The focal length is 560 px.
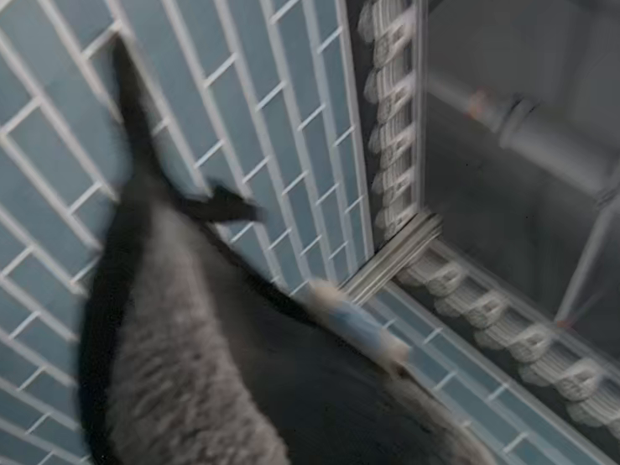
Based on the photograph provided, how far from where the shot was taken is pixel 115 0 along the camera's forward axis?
439 mm

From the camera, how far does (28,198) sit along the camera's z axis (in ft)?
1.54

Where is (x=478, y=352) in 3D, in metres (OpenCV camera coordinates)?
(0.249, 0.177, 0.884)

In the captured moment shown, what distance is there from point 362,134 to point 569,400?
1.470ft

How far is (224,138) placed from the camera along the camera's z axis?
0.60 meters

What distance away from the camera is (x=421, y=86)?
2.690ft

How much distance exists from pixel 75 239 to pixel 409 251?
591mm

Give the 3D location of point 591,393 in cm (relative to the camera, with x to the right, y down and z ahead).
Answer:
(38.3, 21.5, 81.8)

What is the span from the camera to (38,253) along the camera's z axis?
0.50 metres

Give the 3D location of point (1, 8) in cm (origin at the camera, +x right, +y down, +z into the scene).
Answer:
(-20.2, -13.2, 37.9)

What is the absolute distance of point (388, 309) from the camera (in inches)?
36.89

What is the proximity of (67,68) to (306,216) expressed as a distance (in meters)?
0.40

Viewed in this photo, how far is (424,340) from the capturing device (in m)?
0.90

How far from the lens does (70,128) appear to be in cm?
46.3

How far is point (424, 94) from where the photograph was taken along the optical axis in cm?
83.3

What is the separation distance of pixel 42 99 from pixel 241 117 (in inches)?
8.55
